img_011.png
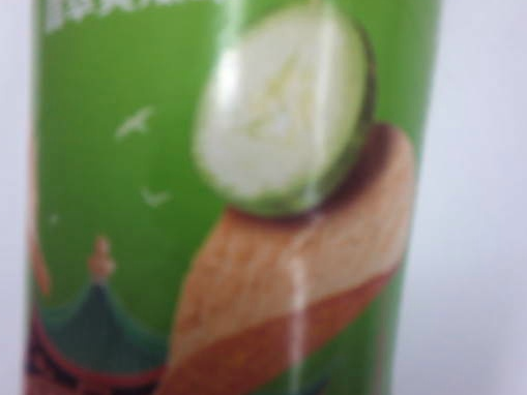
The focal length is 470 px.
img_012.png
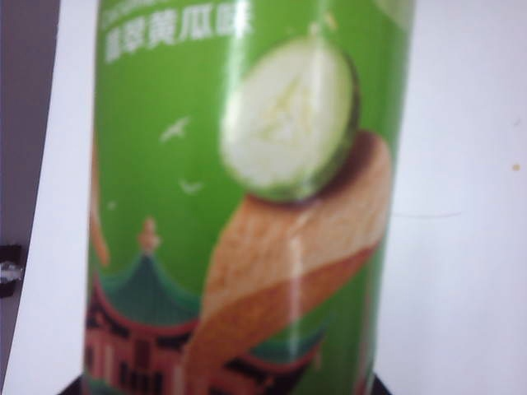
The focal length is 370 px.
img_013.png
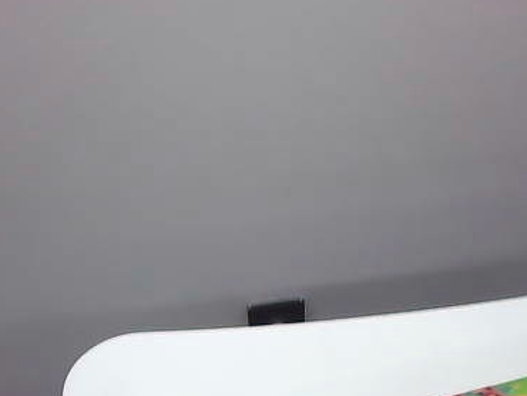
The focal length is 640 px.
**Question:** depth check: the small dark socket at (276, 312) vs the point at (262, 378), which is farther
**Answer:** The more distant is the small dark socket at (276, 312).

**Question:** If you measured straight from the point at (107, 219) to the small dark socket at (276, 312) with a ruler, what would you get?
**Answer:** Looks like 11.4 inches.

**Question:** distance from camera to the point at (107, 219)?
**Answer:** The depth is 32.7 inches.

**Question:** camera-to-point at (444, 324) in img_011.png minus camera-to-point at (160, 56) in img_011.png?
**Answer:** 2.6 inches more distance.

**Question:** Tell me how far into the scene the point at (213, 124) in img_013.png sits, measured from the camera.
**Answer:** Roughly 30.6 inches from the viewpoint.

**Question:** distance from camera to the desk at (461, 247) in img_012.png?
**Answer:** About 7.2 inches.

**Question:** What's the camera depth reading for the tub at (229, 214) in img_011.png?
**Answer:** 2.1 inches, roughly.

